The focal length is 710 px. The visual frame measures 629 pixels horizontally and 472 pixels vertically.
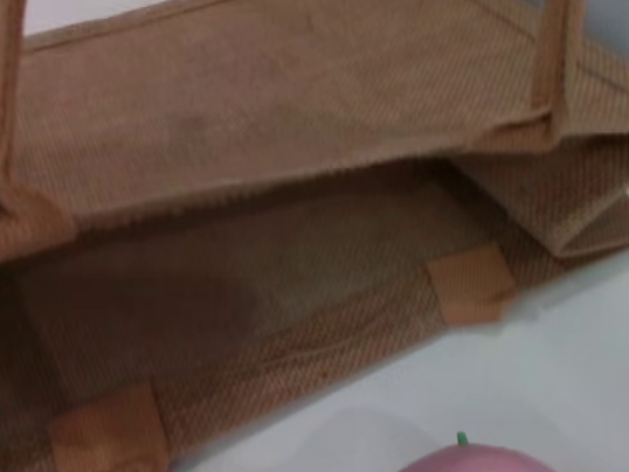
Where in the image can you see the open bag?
(309, 118)

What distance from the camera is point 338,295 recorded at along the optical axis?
1.037 ft

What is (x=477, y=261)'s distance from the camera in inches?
12.86

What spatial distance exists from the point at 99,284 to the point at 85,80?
133 mm

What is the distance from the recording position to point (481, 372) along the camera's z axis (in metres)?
0.301

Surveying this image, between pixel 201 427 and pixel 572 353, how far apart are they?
0.161m

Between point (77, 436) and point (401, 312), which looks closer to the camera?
point (77, 436)

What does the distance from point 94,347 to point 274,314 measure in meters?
0.074

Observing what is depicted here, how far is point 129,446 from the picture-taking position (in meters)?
0.266

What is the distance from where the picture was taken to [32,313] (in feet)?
0.997

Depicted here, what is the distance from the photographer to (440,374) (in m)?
0.300

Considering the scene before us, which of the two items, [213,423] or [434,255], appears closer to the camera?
[213,423]

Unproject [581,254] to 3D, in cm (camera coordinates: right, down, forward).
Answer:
(12.5, 0.8, 32.9)

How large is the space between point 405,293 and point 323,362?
0.050m

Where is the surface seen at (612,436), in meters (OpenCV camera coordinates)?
(0.120, 0.081, 0.286)

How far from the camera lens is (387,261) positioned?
328mm

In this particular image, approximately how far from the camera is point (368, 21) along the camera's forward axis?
0.417 metres
